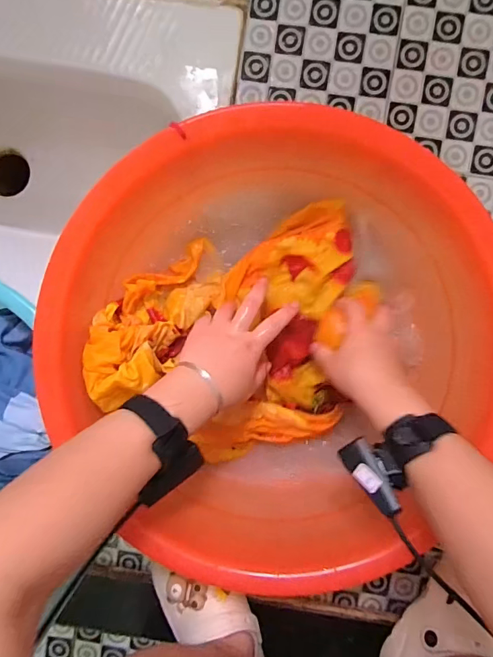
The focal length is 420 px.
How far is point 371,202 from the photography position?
0.47 m

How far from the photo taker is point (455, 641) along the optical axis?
44.0 cm

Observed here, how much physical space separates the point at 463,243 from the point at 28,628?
0.45 m

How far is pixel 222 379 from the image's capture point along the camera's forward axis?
1.292 feet

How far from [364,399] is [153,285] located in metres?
0.27

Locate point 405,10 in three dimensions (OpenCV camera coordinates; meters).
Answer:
(0.188, -0.376, 0.497)

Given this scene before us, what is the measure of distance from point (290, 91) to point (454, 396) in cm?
40.8

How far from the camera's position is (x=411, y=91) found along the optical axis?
1.648 feet

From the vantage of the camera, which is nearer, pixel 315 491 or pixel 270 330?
pixel 270 330

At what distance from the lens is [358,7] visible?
0.50m

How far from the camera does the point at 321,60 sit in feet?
1.66

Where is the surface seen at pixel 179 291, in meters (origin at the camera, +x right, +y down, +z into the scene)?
(-0.082, -0.044, 0.509)

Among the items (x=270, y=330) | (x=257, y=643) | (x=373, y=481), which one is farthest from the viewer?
(x=257, y=643)

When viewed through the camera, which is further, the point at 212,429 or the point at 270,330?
the point at 212,429

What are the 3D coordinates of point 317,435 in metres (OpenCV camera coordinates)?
(0.084, 0.128, 0.498)

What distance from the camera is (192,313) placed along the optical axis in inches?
19.56

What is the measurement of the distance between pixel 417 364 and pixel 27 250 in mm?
551

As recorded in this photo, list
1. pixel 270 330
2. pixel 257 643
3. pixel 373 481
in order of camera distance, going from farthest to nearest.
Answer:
pixel 257 643 > pixel 270 330 > pixel 373 481

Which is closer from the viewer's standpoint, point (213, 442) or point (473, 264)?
point (473, 264)

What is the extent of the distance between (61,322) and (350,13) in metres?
0.49

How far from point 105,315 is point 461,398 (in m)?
0.40

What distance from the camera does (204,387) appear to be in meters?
0.38

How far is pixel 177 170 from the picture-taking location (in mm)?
416
